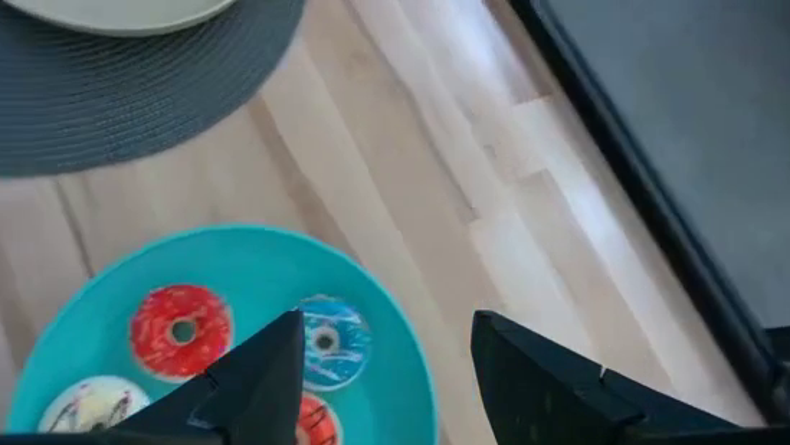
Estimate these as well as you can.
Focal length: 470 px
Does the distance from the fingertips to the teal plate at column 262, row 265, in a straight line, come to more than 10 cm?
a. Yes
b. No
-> a. Yes
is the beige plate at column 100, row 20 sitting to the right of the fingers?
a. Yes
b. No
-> b. No
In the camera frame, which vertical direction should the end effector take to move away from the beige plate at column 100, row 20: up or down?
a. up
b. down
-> b. down
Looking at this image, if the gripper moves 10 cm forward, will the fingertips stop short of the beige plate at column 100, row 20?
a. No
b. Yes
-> b. Yes
